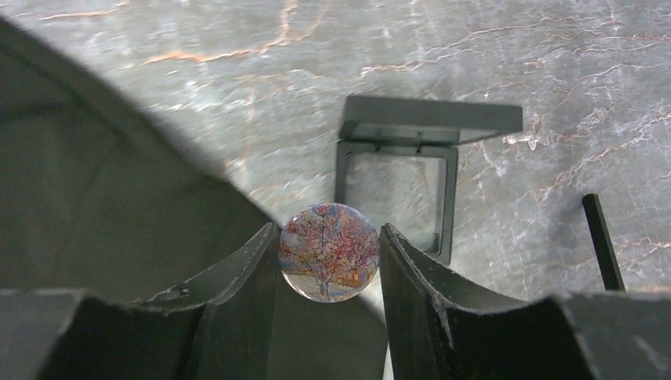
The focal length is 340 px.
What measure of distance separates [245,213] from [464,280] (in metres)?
0.143

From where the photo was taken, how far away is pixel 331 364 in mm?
209

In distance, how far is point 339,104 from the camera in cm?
20.0

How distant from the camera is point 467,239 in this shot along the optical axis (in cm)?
20.8

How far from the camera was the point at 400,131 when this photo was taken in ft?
0.474

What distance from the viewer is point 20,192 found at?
7.70 inches

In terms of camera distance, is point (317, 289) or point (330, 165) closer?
point (317, 289)

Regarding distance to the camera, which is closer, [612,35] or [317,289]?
[317,289]

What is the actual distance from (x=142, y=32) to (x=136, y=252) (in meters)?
0.127

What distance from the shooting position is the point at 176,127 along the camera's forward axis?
0.197m

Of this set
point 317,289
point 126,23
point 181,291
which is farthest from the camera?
point 126,23

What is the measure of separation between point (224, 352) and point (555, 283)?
21.6 centimetres

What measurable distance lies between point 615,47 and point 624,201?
0.093 m

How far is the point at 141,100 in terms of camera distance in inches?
7.70

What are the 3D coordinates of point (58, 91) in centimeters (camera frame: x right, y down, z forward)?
(-15.5, -5.6, 19.0)

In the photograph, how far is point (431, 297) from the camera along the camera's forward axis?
72mm

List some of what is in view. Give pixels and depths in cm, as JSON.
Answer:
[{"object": "thin black rod", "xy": [604, 241], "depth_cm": 18.9}, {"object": "brooch", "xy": [330, 250], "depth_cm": 14.2}, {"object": "shirt", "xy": [95, 175], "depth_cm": 19.4}]

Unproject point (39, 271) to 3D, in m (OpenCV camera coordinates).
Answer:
(-0.173, 0.047, 0.199)
